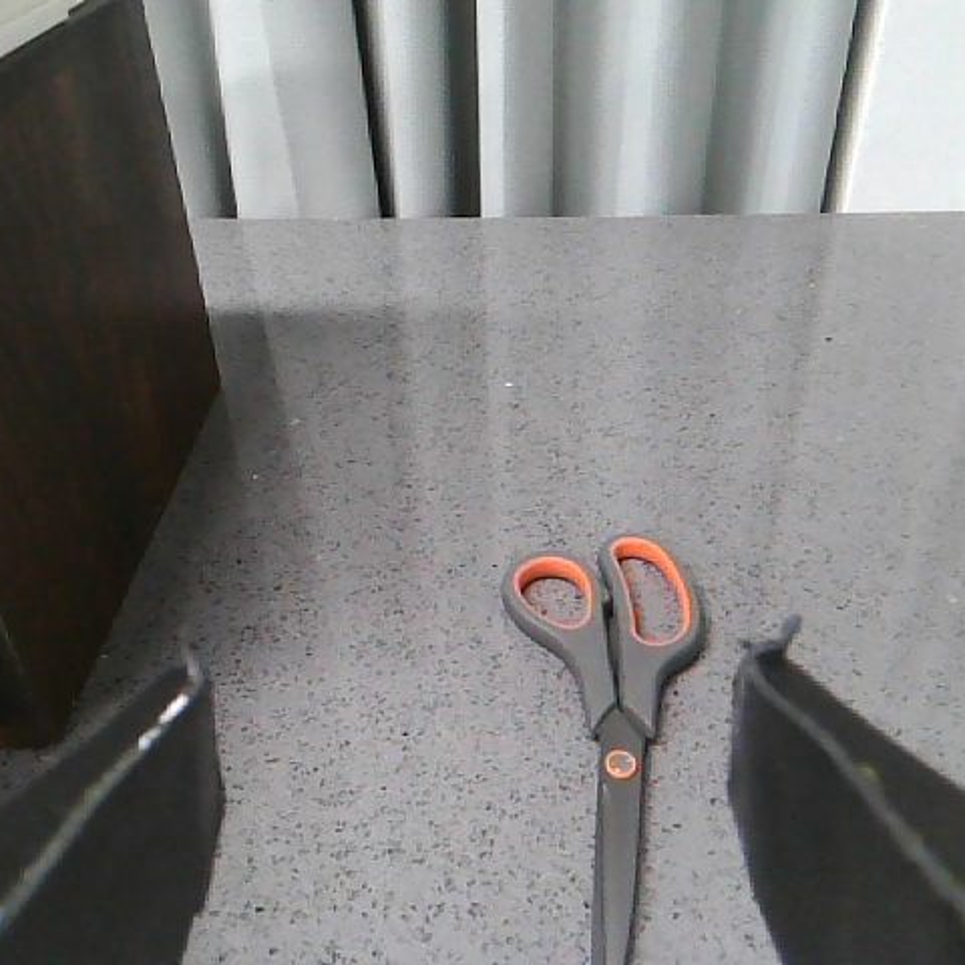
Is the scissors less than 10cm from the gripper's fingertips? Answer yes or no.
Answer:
No.
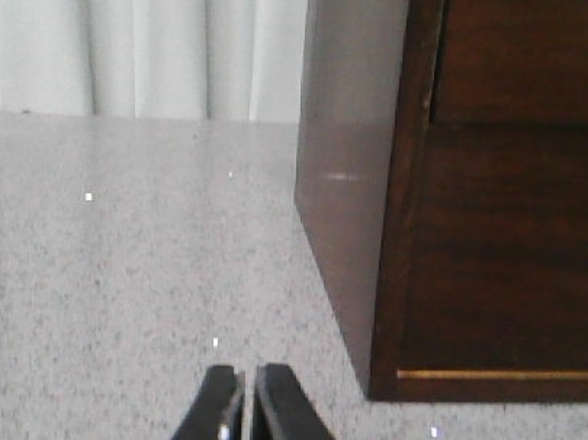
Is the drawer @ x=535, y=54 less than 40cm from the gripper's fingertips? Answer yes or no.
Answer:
Yes.
